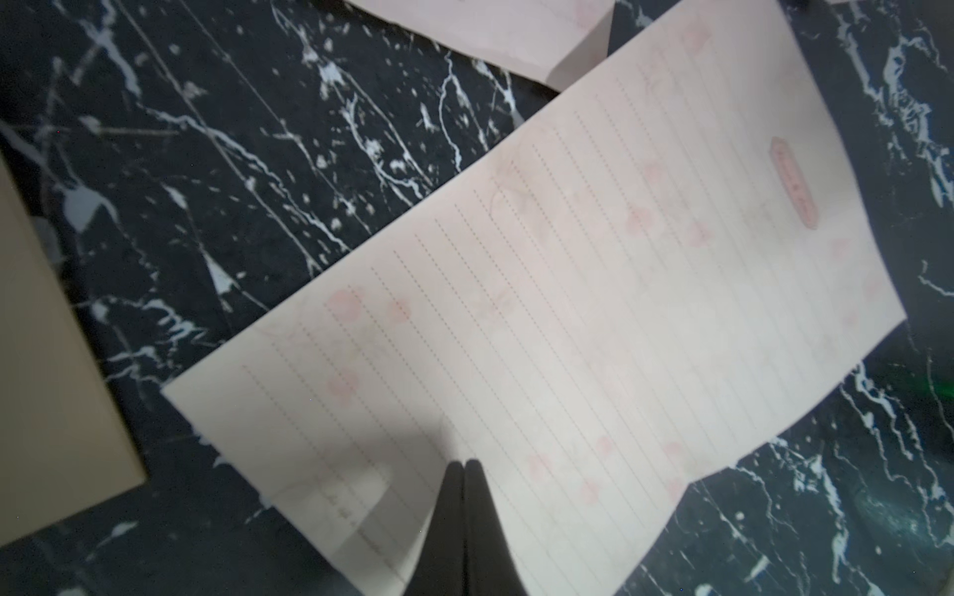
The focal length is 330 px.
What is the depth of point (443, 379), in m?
0.103
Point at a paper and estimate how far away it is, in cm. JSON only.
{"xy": [627, 296], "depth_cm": 11.7}
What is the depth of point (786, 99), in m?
0.141
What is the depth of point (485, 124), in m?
0.108
